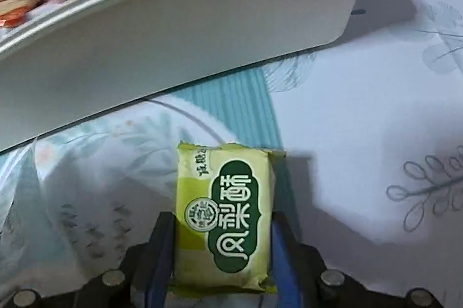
To grasp the small green-yellow cake packet at [225, 211], the gripper must open about 3.7 centimeters.
